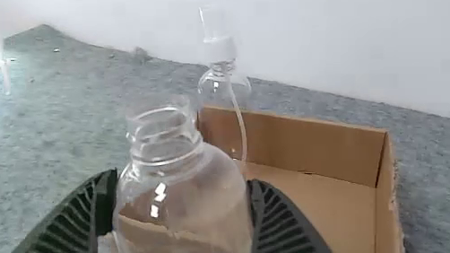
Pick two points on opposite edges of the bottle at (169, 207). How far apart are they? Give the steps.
Real size ~ 3.8 cm
Opposite edges: (116, 207), (248, 207)
Size in the image = 248 - 116 = 132 px
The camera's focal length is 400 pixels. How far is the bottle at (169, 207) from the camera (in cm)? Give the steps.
Depth = focal length * real size / size in the image = 400 * 3.8 / 132 = 11.5 cm
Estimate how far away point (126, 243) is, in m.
0.118
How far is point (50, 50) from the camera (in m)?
0.621
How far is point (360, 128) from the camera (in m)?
0.297
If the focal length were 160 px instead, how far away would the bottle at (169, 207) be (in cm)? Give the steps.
Depth = focal length * real size / size in the image = 160 * 3.8 / 132 = 4.6 cm
